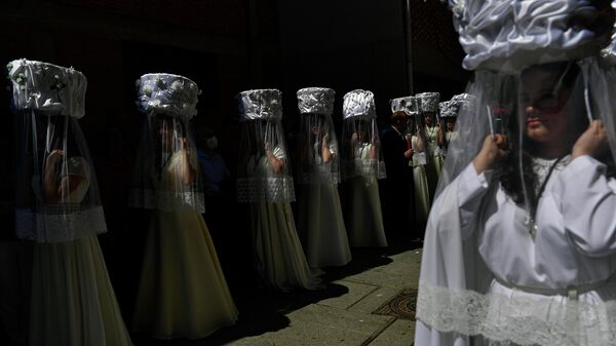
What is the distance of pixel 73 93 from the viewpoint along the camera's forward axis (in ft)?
10.2

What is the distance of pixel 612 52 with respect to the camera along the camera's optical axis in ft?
7.48

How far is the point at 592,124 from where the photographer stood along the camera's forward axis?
5.02 ft

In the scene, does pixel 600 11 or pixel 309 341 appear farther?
pixel 309 341

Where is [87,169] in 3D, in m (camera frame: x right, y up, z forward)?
(-1.53, 0.02, 3.14)

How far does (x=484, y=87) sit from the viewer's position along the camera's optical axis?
1.75 meters

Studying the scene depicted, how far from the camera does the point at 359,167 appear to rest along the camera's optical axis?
675 cm

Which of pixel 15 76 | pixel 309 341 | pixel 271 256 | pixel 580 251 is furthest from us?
pixel 271 256

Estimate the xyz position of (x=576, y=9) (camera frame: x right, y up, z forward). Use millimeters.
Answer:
(879, 535, 1476)

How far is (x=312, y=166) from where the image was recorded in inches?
226

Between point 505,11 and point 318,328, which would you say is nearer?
point 505,11

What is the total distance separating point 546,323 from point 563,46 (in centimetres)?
96

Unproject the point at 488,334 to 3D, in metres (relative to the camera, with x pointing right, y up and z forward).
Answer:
(0.69, -0.62, 1.72)

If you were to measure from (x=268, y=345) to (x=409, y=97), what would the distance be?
5837 mm

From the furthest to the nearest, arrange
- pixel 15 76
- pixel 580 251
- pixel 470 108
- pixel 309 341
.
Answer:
pixel 309 341
pixel 15 76
pixel 470 108
pixel 580 251

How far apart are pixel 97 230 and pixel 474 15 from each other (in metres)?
2.77

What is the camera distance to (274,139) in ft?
16.1

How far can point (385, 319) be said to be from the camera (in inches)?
161

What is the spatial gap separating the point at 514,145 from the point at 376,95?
8.16 metres

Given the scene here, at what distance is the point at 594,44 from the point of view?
5.09 ft

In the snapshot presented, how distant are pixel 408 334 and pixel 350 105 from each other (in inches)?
151

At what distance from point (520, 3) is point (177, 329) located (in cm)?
355

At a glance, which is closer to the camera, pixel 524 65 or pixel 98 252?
pixel 524 65
